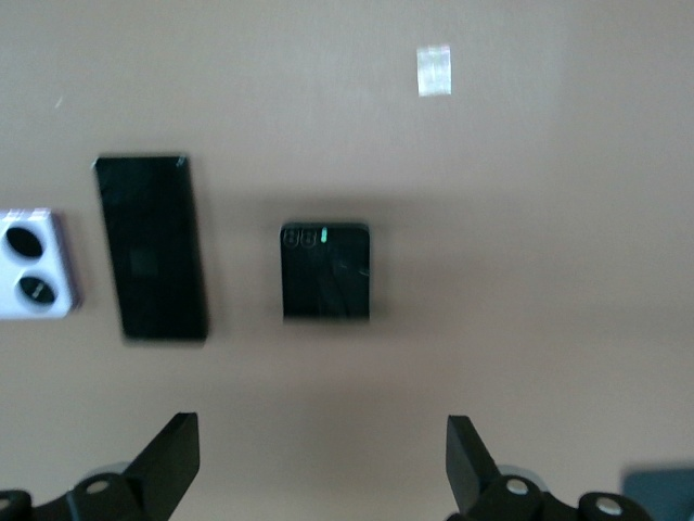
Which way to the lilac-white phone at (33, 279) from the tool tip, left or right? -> Left.
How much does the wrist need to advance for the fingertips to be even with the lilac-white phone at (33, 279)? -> 18.0 centimetres.
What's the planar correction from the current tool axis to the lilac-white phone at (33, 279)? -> Left: 25.0 centimetres, up: 3.5 centimetres.
